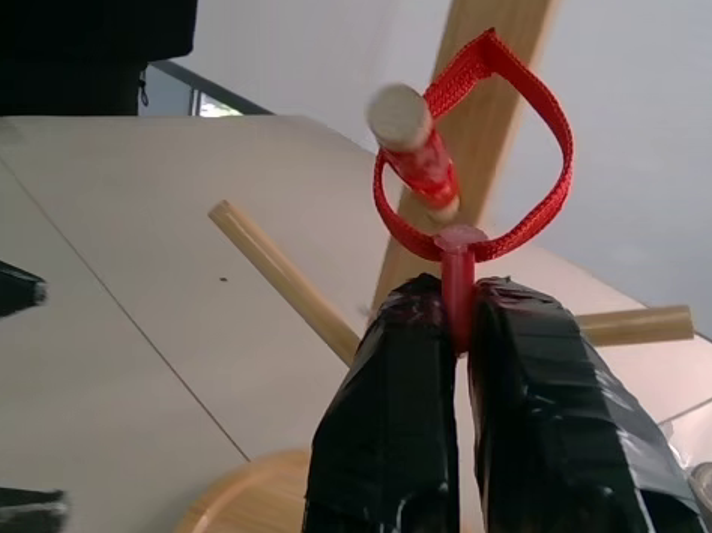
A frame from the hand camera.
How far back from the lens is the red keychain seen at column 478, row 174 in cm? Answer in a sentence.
In this image, the depth of the red keychain seen at column 478, row 174 is roughly 12.6 cm.
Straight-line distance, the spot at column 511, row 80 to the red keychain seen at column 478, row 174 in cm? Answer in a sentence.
From the spot at column 511, row 80 to the red keychain seen at column 478, row 174 it is 2.8 cm.
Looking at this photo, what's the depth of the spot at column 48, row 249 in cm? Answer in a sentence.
The distance between the lens and the spot at column 48, row 249 is 40.8 cm.
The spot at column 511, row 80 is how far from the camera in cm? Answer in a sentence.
The spot at column 511, row 80 has a depth from the camera of 10.1 cm.
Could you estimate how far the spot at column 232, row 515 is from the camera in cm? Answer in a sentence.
Seen from the camera, the spot at column 232, row 515 lies at a depth of 23.8 cm.
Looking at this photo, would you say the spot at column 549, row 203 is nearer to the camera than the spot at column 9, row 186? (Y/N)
Y.
